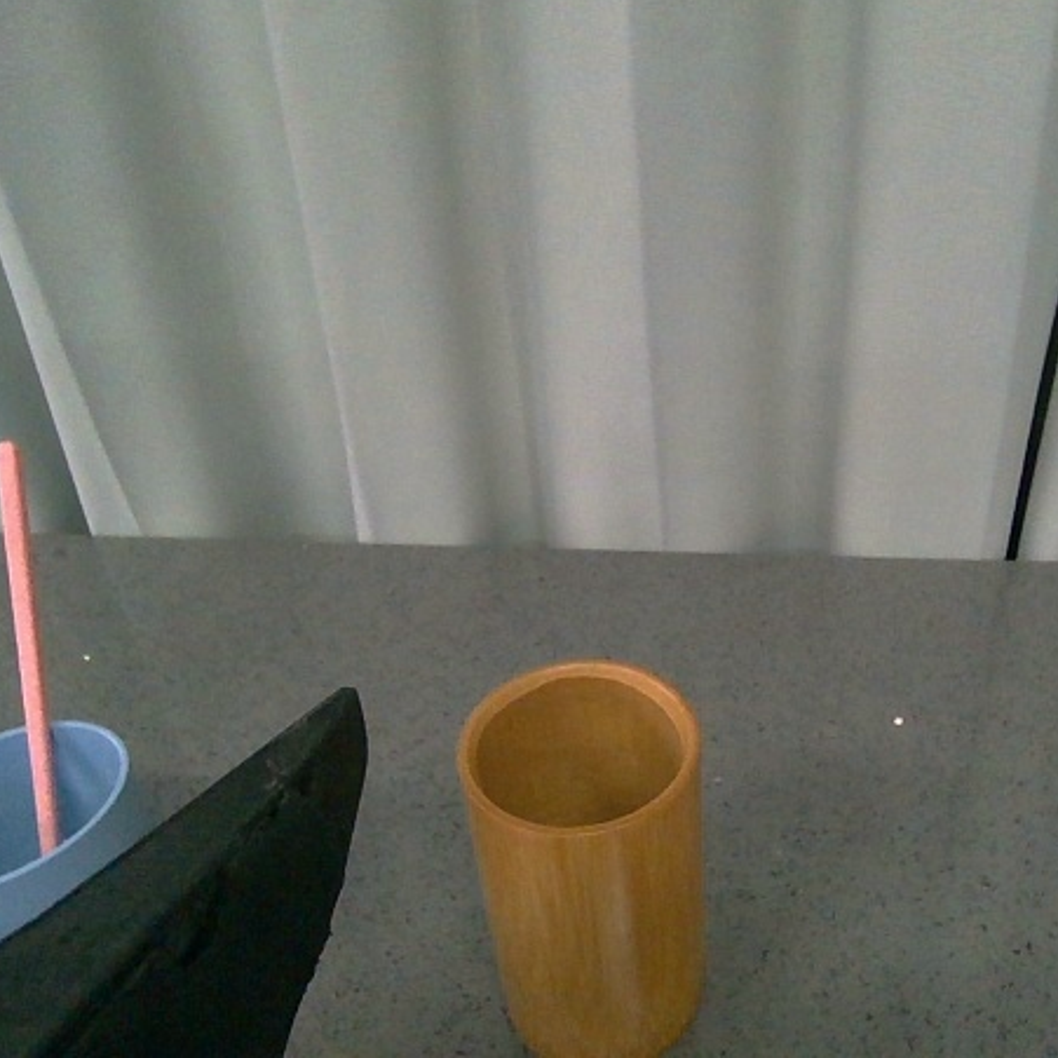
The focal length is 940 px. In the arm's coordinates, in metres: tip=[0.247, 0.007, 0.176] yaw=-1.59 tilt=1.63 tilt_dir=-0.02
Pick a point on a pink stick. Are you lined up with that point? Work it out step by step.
Pink stick: pixel (22, 643)
Where the gripper would land if lowered straight down: below the picture
Offset right in the picture ≈ -0.252 m
Offset up in the picture ≈ 0.205 m
Picture right, in the arm's axes = (cos(yaw), sin(yaw)) = (cos(-1.59), sin(-1.59)) = (-0.019, -1.000)
Picture up, in the arm's axes = (-sin(yaw), cos(yaw)) = (1.000, -0.019)
Move = offset right · picture right + offset up · picture up = -0.252 · (-0.019, -1.000) + 0.205 · (1.000, -0.019) = (0.210, 0.248) m
Target = tip + move = (0.247, 0.007) + (0.210, 0.248) = (0.457, 0.255) m
Length of the move = √(0.210² + 0.248²) = 0.325 m
Lined up (within 0.02 m)? 0.325 ≥ 0.02, so no
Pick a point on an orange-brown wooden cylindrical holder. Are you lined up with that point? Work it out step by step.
Orange-brown wooden cylindrical holder: pixel (585, 859)
Where the gripper would land if lowered straight down: below the picture
Offset right in the picture ≈ -0.035 m
Offset up in the picture ≈ 0.123 m
Picture right, in the arm's axes = (cos(yaw), sin(yaw)) = (cos(-1.59), sin(-1.59)) = (-0.019, -1.000)
Picture up, in the arm's axes = (-sin(yaw), cos(yaw)) = (1.000, -0.019)
Move = offset right · picture right + offset up · picture up = -0.035 · (-0.019, -1.000) + 0.123 · (1.000, -0.019) = (0.124, 0.033) m
Target = tip + move = (0.247, 0.007) + (0.124, 0.033) = (0.371, 0.040) m
Length of the move = √(0.124² + 0.033²) = 0.128 m
Lined up (within 0.02 m)? 0.128 ≥ 0.02, so no
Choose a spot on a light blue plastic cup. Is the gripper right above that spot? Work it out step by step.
Light blue plastic cup: pixel (3, 836)
Where the gripper would land if lowered straight down: below the picture
Offset right in the picture ≈ -0.274 m
Offset up in the picture ≈ 0.186 m
Picture right, in the arm's axes = (cos(yaw), sin(yaw)) = (cos(-1.59), sin(-1.59)) = (-0.019, -1.000)
Picture up, in the arm's axes = (-sin(yaw), cos(yaw)) = (1.000, -0.019)
Move = offset right · picture right + offset up · picture up = -0.274 · (-0.019, -1.000) + 0.186 · (1.000, -0.019) = (0.191, 0.270) m
Target = tip + move = (0.247, 0.007) + (0.191, 0.270) = (0.438, 0.277) m
Length of the move = √(0.191² + 0.270²) = 0.331 m
Lined up (within 0.02 m)? 0.331 ≥ 0.02, so no
